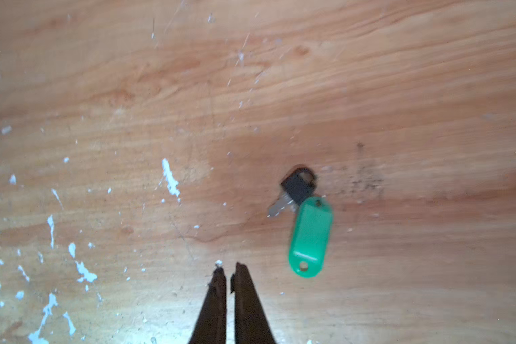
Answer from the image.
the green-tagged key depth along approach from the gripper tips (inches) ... 1.9
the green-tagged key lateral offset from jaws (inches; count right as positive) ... 2.0
